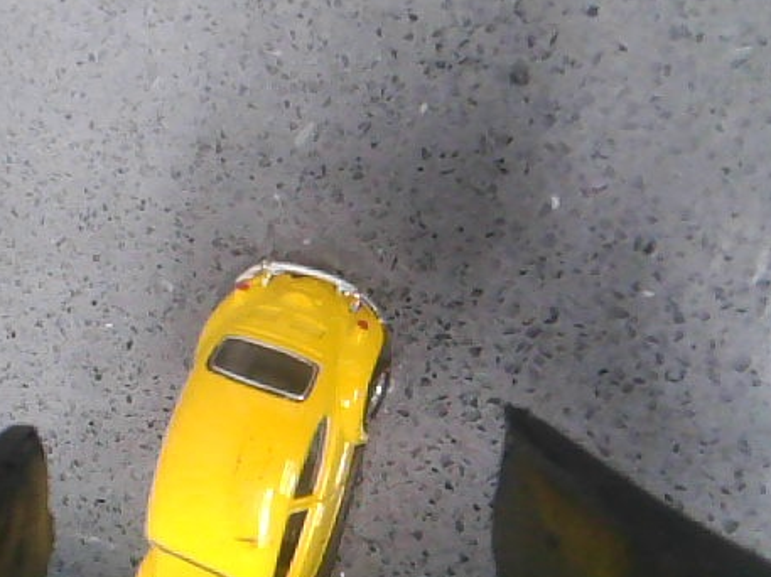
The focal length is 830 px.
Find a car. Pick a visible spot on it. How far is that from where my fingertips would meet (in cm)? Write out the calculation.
Where the fingertips would meet: pixel (261, 521), depth ~ 11.6 cm
Car: pixel (287, 382), depth ~ 18.8 cm
Ahead = object depth - fingertip depth = 18.8 - 11.6 = 7.2 cm
Right of the fingertips ~ 0.6 cm
Down from the fingertips ~ -1.1 cm
Distance = sqrt(ahead**2 + right**2 + down**2) = sqrt(7.2**2 + 0.6**2 + (-1.1)**2) = 7.3 cm
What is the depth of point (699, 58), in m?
0.18
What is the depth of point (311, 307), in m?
0.20
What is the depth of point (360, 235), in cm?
21.5
